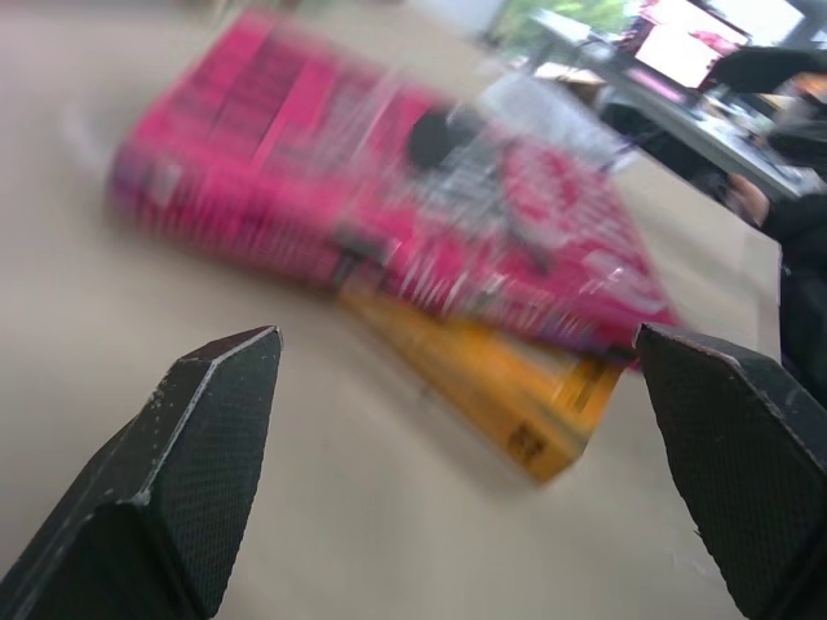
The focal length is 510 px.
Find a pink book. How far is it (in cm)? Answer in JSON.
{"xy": [272, 160], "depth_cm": 18.7}
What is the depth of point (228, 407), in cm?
7.4
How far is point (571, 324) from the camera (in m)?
0.206
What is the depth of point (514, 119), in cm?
41.6
